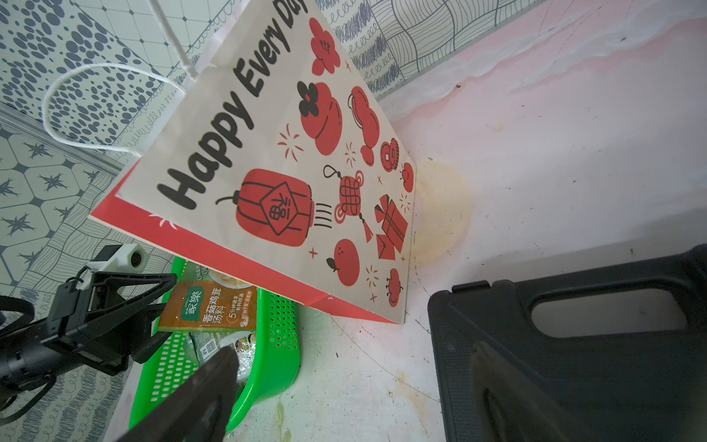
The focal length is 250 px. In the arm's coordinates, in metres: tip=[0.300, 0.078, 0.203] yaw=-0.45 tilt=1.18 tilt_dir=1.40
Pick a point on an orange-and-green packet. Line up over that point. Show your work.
Orange-and-green packet: pixel (208, 309)
Where the gripper would land: (447, 383)
Error right in the picture ≈ -0.270 m
Error up in the picture ≈ 0.077 m
Picture right, in the arm's axes = (cos(yaw), sin(yaw)) = (cos(-0.45), sin(-0.45)) = (0.900, -0.435)
Picture up, in the arm's axes = (-sin(yaw), cos(yaw)) = (0.435, 0.900)
Move = error right × picture right + error up × picture up = -0.270 × (0.900, -0.435) + 0.077 × (0.435, 0.900) = (-0.210, 0.187) m
Goal = tip + move = (0.300, 0.078) + (-0.210, 0.187) = (0.090, 0.265) m
Distance to move = √((-0.210)² + 0.187²) = 0.281 m
Already lined up (within 0.02 m)? 0.281 ≥ 0.02, so no
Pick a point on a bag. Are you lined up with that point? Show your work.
Bag: pixel (268, 153)
Where the gripper would land: (447, 383)
Error right in the picture ≈ -0.042 m
Error up in the picture ≈ 0.104 m
Picture right, in the arm's axes = (cos(yaw), sin(yaw)) = (cos(-0.45), sin(-0.45)) = (0.900, -0.435)
Picture up, in the arm's axes = (-sin(yaw), cos(yaw)) = (0.435, 0.900)
Move = error right × picture right + error up × picture up = -0.042 × (0.900, -0.435) + 0.104 × (0.435, 0.900) = (0.007, 0.112) m
Goal = tip + move = (0.300, 0.078) + (0.007, 0.112) = (0.307, 0.190) m
Distance to move = √(0.007² + 0.112²) = 0.112 m
Lined up (within 0.02 m)? 0.112 ≥ 0.02, so no
